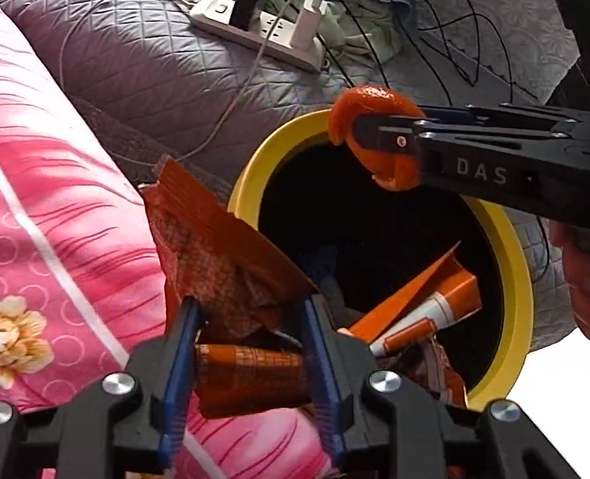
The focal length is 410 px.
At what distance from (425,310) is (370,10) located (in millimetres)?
654

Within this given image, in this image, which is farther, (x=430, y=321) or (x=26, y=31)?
(x=26, y=31)

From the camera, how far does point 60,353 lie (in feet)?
0.483

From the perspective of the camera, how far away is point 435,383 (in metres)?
0.135

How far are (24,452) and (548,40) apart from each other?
1.073 metres

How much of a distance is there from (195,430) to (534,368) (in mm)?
1070

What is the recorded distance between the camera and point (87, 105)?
50.9cm

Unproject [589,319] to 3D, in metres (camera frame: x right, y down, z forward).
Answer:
(0.137, 0.039, 0.149)

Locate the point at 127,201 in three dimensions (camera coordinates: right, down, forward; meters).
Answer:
(-0.111, -0.024, 0.253)

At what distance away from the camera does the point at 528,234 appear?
52.0cm

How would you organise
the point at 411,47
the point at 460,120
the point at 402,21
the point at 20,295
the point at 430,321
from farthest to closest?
1. the point at 411,47
2. the point at 402,21
3. the point at 460,120
4. the point at 20,295
5. the point at 430,321

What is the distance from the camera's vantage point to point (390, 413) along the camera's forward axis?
0.073m

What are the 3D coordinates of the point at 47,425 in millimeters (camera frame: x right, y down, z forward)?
(-49, 40, 66)

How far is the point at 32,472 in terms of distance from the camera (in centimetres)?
5.8

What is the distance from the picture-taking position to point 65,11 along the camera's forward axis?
17.57 inches

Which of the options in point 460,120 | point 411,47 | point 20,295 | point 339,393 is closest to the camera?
point 339,393

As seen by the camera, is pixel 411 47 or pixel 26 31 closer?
pixel 26 31

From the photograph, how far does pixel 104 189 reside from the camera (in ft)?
0.745

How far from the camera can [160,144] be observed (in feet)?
1.736

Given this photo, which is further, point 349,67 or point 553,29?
point 553,29

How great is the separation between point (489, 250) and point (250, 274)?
313 millimetres

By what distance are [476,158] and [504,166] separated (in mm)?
12

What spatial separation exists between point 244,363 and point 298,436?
4.47 inches
